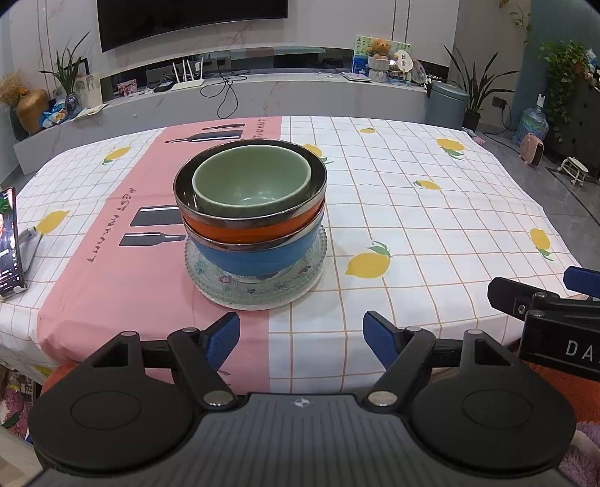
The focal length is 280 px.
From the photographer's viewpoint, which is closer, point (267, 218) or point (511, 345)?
point (267, 218)

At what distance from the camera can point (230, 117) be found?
1.46m

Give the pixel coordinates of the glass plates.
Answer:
(255, 292)

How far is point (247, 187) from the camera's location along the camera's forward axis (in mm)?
237

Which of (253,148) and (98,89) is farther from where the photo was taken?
(98,89)

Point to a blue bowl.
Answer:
(255,258)

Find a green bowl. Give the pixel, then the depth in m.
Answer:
(251,183), 0.237 m

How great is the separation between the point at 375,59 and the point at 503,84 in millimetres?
1197

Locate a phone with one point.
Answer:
(9, 239)

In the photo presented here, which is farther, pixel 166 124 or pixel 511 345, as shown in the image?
pixel 166 124

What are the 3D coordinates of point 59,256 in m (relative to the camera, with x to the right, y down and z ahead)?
(-0.350, 0.008, 0.297)

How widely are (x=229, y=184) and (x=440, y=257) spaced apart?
0.25m

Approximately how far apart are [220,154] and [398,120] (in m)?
1.64

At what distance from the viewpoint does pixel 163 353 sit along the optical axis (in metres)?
0.09

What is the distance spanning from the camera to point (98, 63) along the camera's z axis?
121.3cm

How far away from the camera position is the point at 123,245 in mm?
315

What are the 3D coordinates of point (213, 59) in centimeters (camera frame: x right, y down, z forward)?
(-52.7, -116.9, 137.7)

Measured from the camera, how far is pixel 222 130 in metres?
0.55

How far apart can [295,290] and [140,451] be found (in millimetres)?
227

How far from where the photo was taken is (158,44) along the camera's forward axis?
1240 mm

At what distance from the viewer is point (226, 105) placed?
4.617ft

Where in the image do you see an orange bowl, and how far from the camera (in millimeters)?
[240, 232], 198 millimeters
